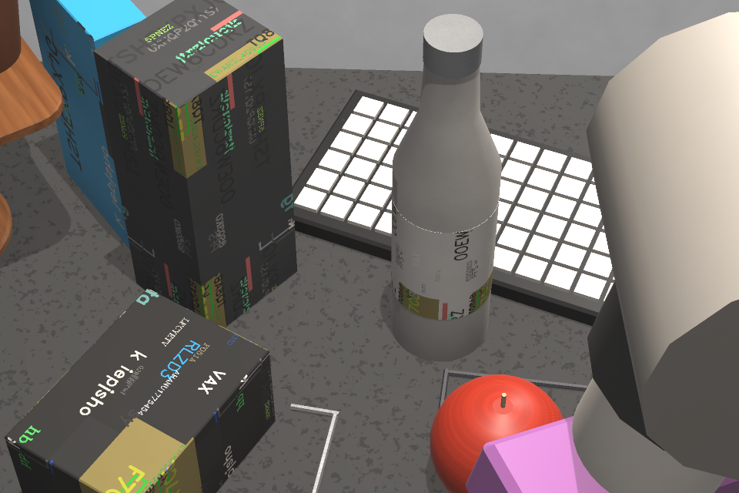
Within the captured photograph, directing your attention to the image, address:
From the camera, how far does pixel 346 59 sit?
154.0cm

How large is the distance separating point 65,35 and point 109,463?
0.26m

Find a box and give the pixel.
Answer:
[202, 155]

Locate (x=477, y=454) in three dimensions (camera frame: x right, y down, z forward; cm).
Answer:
(5.7, 10.9, 78.2)

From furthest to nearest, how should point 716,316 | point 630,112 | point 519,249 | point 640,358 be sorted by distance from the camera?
point 519,249 > point 630,112 > point 640,358 > point 716,316

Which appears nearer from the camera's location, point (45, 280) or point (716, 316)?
point (716, 316)

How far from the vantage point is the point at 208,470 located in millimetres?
815

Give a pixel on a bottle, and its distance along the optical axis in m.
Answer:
[445, 202], 0.796 m

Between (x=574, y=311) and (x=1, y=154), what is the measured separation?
406mm

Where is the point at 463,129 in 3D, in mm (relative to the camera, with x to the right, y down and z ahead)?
(49, -61, 777)

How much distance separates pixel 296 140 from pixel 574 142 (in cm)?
19.1

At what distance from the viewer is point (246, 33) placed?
805 millimetres

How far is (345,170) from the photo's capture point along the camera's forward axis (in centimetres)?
98.8

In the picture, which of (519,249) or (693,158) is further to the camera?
(519,249)

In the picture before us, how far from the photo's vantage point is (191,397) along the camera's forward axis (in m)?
0.80

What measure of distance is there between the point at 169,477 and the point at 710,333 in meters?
0.41

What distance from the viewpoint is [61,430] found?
0.79m

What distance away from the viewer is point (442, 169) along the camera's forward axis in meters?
0.79

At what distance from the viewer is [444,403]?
0.81 meters
